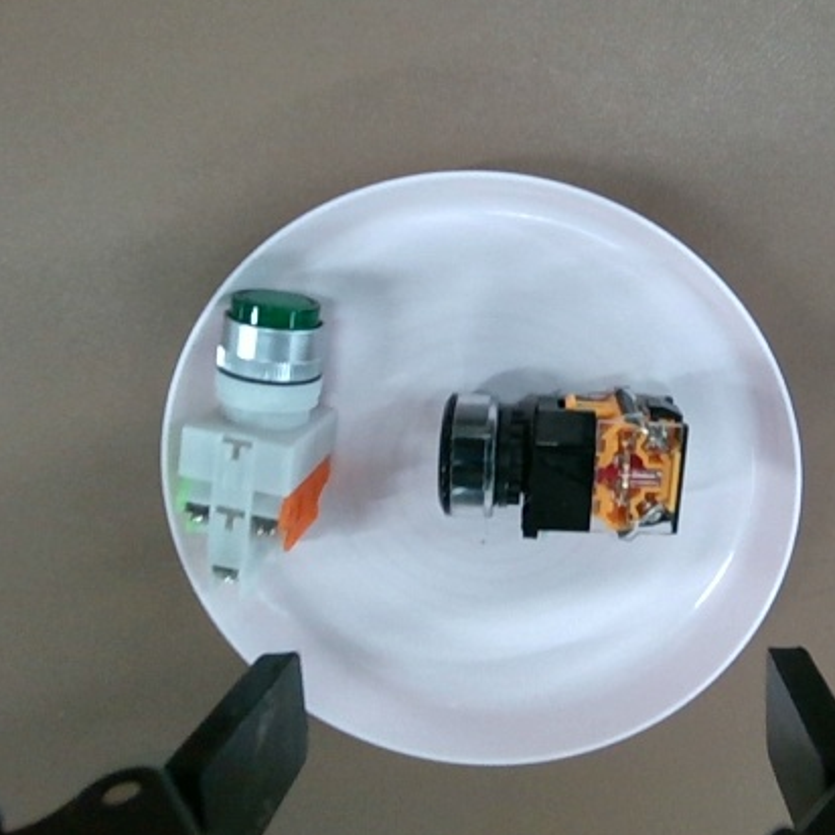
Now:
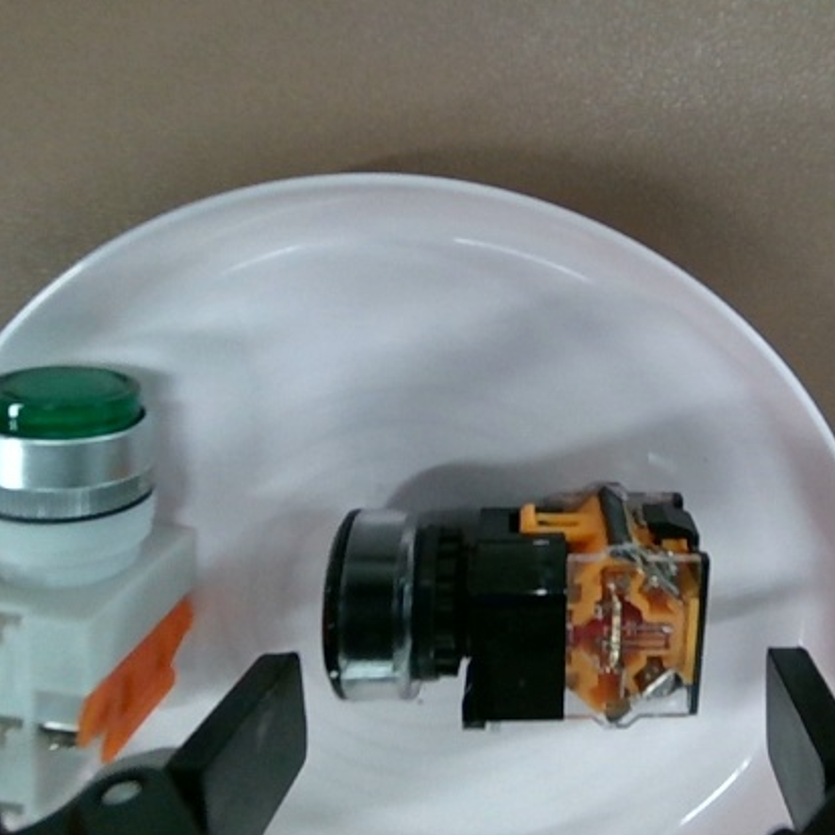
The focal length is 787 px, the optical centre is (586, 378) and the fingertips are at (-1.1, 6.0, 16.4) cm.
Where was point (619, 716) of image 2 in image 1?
[625, 533]
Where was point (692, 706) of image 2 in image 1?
[673, 528]
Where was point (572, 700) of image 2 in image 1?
[595, 519]
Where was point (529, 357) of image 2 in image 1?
[575, 298]
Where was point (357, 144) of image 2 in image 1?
[468, 152]
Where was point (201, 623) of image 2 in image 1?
[334, 478]
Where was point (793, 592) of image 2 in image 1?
[744, 471]
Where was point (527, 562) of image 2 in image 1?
[570, 424]
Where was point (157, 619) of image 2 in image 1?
[315, 464]
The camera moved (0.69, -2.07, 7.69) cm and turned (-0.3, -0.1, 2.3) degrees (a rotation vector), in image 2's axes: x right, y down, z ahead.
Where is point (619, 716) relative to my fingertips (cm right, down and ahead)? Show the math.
In image 1: (625, 533)
Lens distortion: small
Without the rotation = (625, 533) rotated by (0.3, 0.1, -2.3) degrees = (632, 527)
Parallax in y = 527 - 716 = -189 px
Pixels from centre = 527 - 378 = 149 px
Depth = (focal length × move down - pixels from centre × move ahead) / parallax = (787 × (-2.07) - 149 × 7.69) / (-189) = (-1629.09 - 1145.81) / (-189) = -2774.9 / (-189) = 14.7 cm
Right of the camera = (x - centre x) × depth / focal length = (619 - 586) × 14.7 / 787 = 0.6 cm
Down from the camera = (y - centre y) × depth / focal length = (716 - 378) × 14.7 / 787 = 6.3 cm
Offset = (right, down, depth) - fingertips = (0.6, 6.3, 14.7) - (-1.1, 6.0, 16.4) = (1.7, 0.3, -1.7) cm
Would the fingertips close on that exact spot? yes
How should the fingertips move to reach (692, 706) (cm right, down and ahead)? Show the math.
In image 1: (673, 528)
Lens distortion: small
Without the rotation = (673, 528) rotated by (0.3, 0.1, -2.3) degrees = (680, 520)
Parallax in y = 520 - 706 = -186 px
Pixels from centre = 520 - 378 = 142 px
Depth = (focal length × move down - pixels from centre × move ahead) / parallax = (787 × (-2.07) - 142 × 7.69) / (-186) = (-1629.09 - 1091.98) / (-186) = -2721.07 / (-186) = 14.6 cm
Right of the camera = (x - centre x) × depth / focal length = (692 - 586) × 14.6 / 787 = 2.0 cm
Down from the camera = (y - centre y) × depth / focal length = (706 - 378) × 14.6 / 787 = 6.1 cm
Offset = (right, down, depth) - fingertips = (2.0, 6.1, 14.6) - (-1.1, 6.0, 16.4) = (3.1, 0.1, -1.8) cm
Would the fingertips close on that exact spot? maybe
